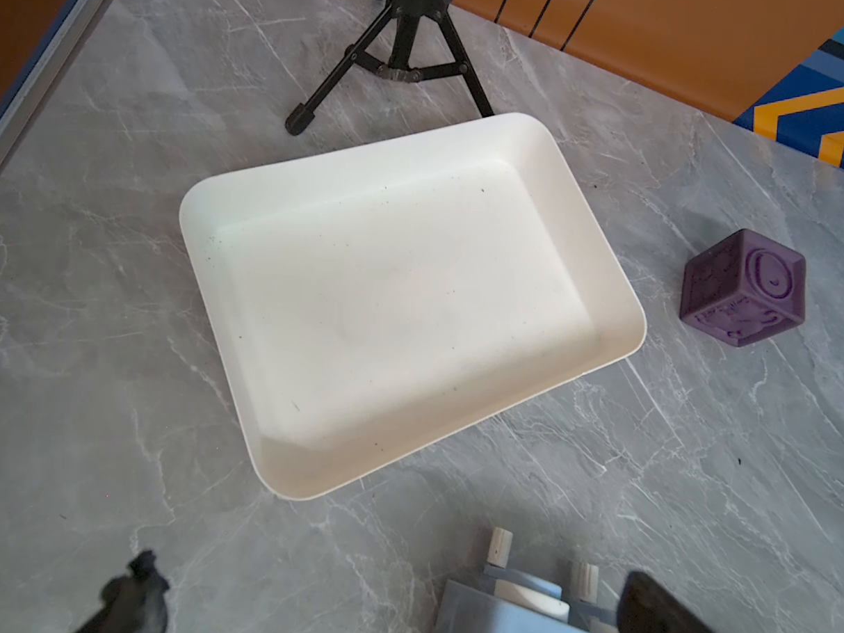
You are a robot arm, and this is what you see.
For the fingertips to be even with the white tray @ column 413, row 284, the arm must advance 25 cm.
The dark purple block is located 35 cm from the end effector's fingertips.
The horizontal offset in the image from the tool tip to the white tray @ column 413, row 284 is 1 cm right.
